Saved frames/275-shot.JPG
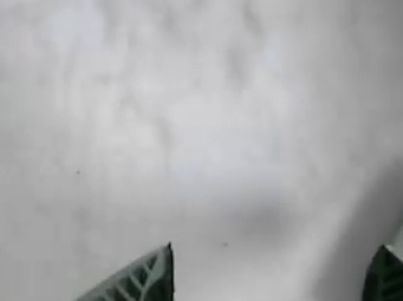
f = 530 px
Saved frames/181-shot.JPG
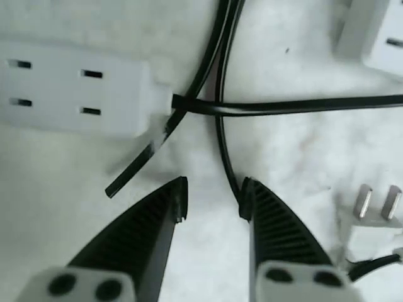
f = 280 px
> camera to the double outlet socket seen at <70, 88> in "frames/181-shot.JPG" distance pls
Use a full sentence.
The double outlet socket seen at <70, 88> in "frames/181-shot.JPG" lies at roughly 9.2cm from the camera.
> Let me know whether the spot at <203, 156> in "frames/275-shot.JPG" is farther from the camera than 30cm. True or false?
False.
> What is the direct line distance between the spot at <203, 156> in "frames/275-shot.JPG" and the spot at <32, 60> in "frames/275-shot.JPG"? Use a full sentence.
Measured point to point, the spot at <203, 156> in "frames/275-shot.JPG" and the spot at <32, 60> in "frames/275-shot.JPG" are 6.4cm apart.
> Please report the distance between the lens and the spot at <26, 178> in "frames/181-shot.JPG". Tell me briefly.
The spot at <26, 178> in "frames/181-shot.JPG" is at a depth of 11.8cm.
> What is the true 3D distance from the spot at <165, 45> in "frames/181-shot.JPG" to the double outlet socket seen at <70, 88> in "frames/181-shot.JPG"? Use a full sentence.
The double outlet socket seen at <70, 88> in "frames/181-shot.JPG" lies at a distance from the spot at <165, 45> in "frames/181-shot.JPG" of about 3.7cm.
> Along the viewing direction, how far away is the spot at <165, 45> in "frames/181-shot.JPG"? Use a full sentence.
The spot at <165, 45> in "frames/181-shot.JPG" lies at roughly 10.6cm from the camera.
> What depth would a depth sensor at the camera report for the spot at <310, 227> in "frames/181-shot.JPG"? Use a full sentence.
Measured from the camera, the spot at <310, 227> in "frames/181-shot.JPG" is 13.2cm away.
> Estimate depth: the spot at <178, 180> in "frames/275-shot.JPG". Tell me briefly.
The spot at <178, 180> in "frames/275-shot.JPG" is at a depth of 16.1cm.
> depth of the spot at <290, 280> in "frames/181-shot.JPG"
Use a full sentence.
The image puts the spot at <290, 280> in "frames/181-shot.JPG" at a depth of 7.4cm.
